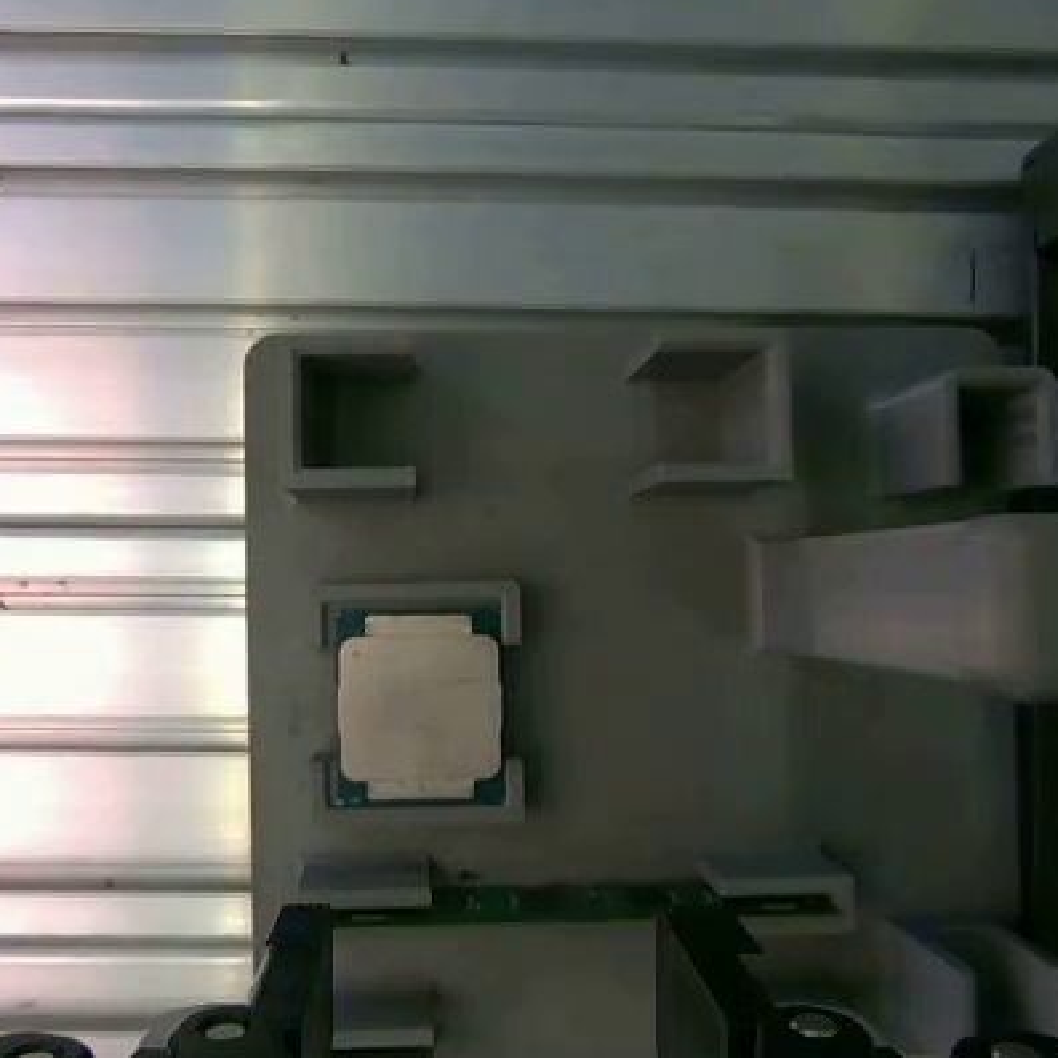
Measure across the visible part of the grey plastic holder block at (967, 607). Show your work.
True size: about 2.6 cm
Edge pixels: (967, 523), (967, 680)
Apparent size = 680 - 523 = 157 px
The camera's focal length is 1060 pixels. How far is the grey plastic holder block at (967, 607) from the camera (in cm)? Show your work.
Distance from the camera = focal length * true size / apparent size = 1060 * 2.6 / 157 = 17.6 cm
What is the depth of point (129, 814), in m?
0.297
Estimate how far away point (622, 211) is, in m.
0.306
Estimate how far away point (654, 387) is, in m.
0.297
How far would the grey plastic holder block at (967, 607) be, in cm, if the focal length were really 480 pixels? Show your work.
Distance from the camera = focal length * true size / apparent size = 480 * 2.6 / 157 = 7.9 cm
